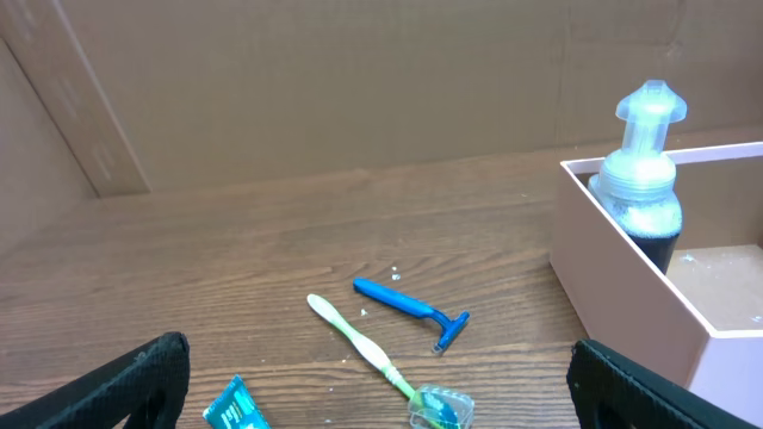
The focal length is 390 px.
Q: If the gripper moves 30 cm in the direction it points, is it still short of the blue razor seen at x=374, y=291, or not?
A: no
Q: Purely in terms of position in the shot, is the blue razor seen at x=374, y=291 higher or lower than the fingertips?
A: The blue razor seen at x=374, y=291 is higher in the shot.
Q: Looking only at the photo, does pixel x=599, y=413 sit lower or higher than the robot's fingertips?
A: Pixel x=599, y=413 is lower in the photo.
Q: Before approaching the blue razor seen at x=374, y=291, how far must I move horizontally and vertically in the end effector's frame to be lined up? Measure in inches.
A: You'd move 0.3 in to the left and 5.6 in down.
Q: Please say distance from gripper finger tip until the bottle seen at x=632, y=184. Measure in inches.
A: 8.7 in from the fingertips.
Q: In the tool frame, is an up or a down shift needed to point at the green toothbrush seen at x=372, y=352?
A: You'd move down.
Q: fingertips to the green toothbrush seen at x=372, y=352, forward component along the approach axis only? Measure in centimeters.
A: Around 14.7 cm to go.
